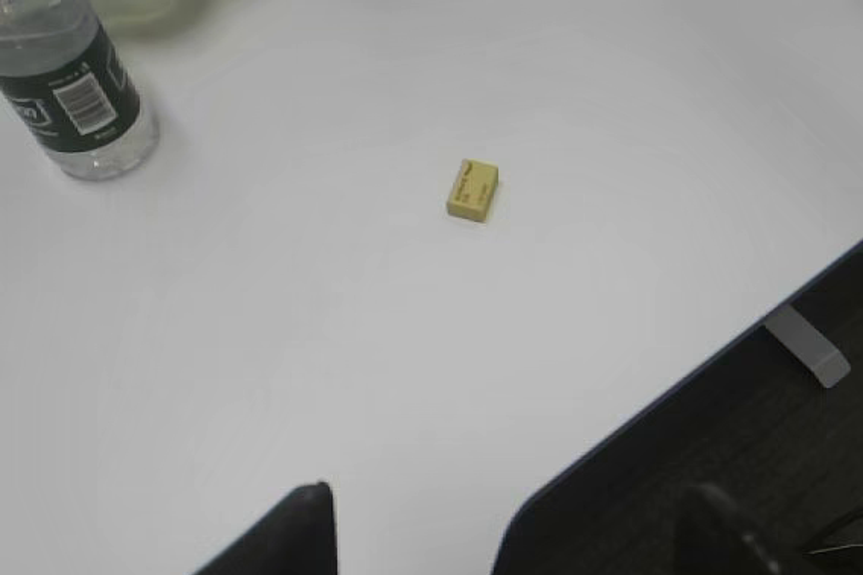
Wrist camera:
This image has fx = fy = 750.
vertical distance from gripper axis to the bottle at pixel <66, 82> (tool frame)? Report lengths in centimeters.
up by 5.9
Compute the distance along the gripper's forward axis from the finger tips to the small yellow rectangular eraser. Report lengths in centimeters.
29.9
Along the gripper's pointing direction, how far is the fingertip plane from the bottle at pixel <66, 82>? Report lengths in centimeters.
26.4
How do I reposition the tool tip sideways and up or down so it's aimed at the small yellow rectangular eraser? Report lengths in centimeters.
left by 1.2, up by 0.1
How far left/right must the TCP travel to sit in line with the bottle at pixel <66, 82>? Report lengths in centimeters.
left by 19.7
